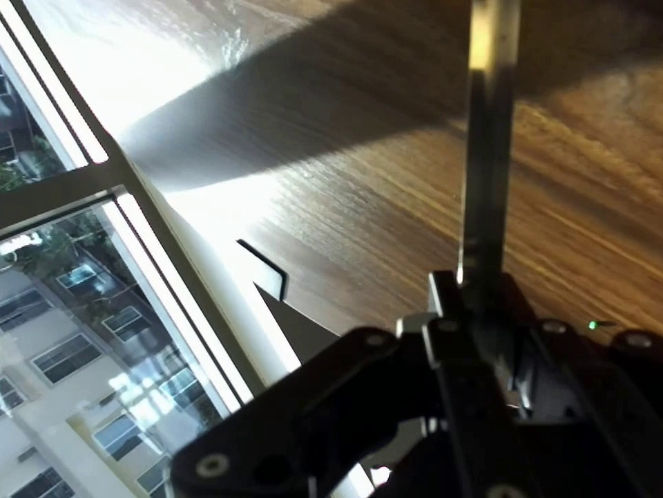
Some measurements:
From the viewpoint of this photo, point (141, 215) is 33.3 inches away.
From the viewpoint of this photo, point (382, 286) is 11.9 inches away.
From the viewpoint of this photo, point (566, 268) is 8.6 inches away.
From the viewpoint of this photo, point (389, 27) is 8.8 inches away.
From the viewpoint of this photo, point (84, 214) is 33.2 inches away.
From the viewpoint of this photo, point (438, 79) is 8.6 inches away.
